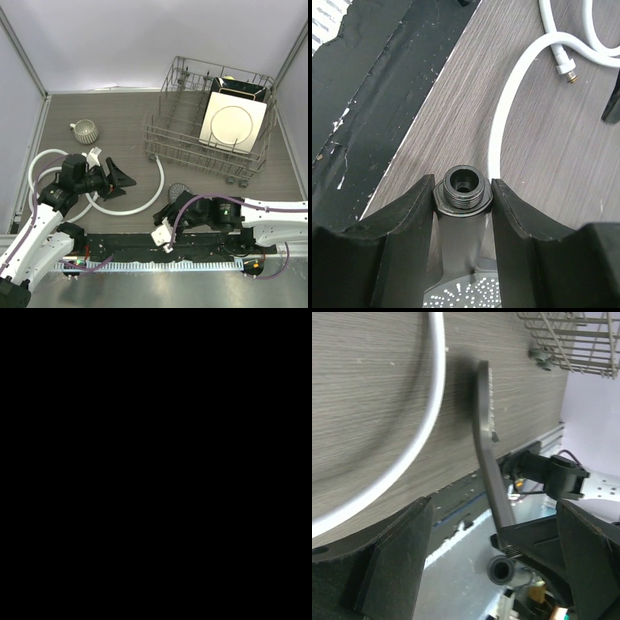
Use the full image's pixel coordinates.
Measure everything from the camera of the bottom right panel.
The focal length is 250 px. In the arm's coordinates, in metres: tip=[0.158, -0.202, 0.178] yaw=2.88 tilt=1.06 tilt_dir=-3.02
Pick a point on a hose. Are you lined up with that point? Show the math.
Hose: pixel (426, 421)
Going straight down, the gripper lands at: (335, 437)
Error right in the picture ≈ 0.072 m
Error up in the picture ≈ -0.001 m
Picture right, in the arm's axes = (cos(yaw), sin(yaw)) = (cos(2.88), sin(2.88)) = (-0.966, 0.259)
Picture up, in the arm's axes = (-sin(yaw), cos(yaw)) = (-0.259, -0.966)
Move = error right × picture right + error up × picture up = 0.072 × (-0.966, 0.259) + (-0.001) × (-0.259, -0.966) = (-0.069, 0.020) m
New position = tip + move = (0.158, -0.202) + (-0.069, 0.020) = (0.089, -0.182) m
Distance to move = √((-0.069)² + 0.020²) = 0.072 m
Lined up (within 0.02 m)? 0.072 ≥ 0.02, so no
